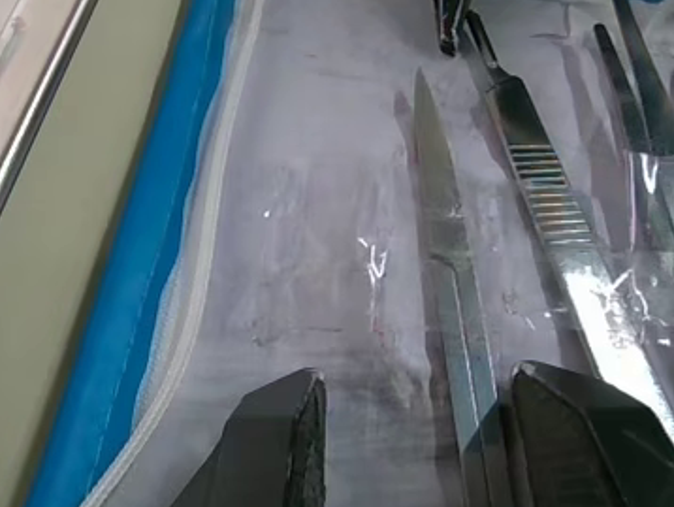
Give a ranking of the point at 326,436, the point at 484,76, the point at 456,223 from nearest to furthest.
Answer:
the point at 326,436
the point at 456,223
the point at 484,76

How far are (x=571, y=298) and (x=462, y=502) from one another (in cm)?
3.8

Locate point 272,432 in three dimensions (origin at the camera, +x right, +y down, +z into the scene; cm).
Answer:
(-0.7, 1.9, 7.7)

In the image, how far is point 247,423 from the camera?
0.260 feet

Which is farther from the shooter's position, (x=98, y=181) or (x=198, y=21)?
(x=198, y=21)

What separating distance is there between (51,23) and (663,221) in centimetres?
10.9

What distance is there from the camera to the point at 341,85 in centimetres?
14.6

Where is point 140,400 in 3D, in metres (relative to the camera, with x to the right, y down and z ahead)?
(-0.028, 0.021, 0.105)

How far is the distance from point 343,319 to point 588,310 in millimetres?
38

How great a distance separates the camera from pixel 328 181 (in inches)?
5.17

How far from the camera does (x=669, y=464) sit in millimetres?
68

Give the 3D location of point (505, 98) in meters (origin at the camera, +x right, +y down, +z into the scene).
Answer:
(0.032, -0.029, 0.143)

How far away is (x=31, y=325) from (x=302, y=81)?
0.068 meters

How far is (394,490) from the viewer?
0.320 feet

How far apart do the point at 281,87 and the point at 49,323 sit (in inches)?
2.47

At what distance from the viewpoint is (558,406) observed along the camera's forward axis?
0.269 feet

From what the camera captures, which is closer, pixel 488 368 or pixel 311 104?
pixel 488 368

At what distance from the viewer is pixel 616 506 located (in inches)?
2.54

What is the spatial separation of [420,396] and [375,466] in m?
0.012

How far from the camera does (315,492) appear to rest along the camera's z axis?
82 mm

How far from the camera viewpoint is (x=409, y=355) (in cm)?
11.0

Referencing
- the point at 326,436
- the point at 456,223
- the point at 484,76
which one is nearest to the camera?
the point at 326,436

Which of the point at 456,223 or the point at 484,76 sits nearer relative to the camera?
the point at 456,223
